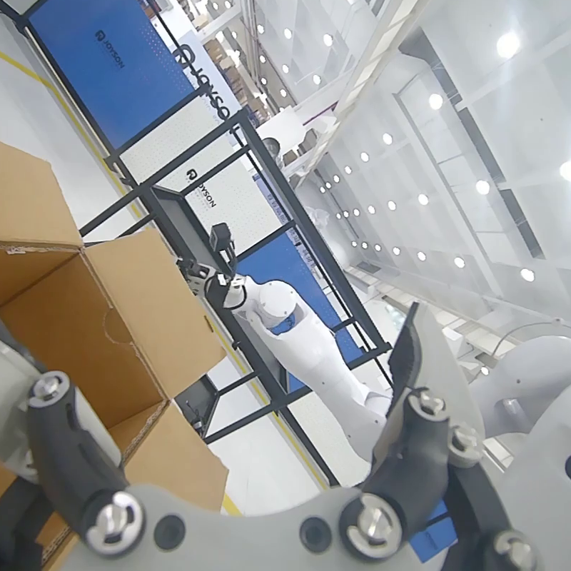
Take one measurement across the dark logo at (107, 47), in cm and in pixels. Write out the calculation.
Physical span ≈ 38.9 cm
Endpoints: (96, 30), (121, 68)
Span in pixels = √((121 − 96)² + (68 − 30)²) = 45 px
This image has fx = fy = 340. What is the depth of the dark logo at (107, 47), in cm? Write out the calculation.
Distance from the camera = focal length × physical span / span in pixels = 340 × 38.9 / 45 = 293.9 cm
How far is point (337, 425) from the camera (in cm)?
325.8
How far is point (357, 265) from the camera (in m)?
6.31
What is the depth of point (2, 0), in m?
2.57
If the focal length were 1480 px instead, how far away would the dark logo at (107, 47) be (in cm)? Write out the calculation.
Distance from the camera = focal length × physical span / span in pixels = 1480 × 38.9 / 45 = 1279.4 cm
